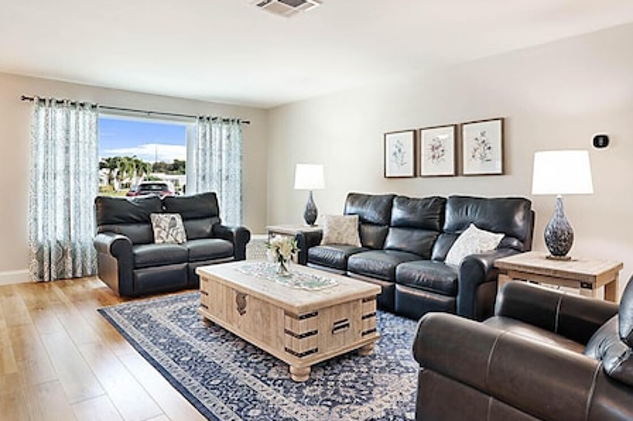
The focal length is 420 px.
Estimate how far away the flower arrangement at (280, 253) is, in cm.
317.0
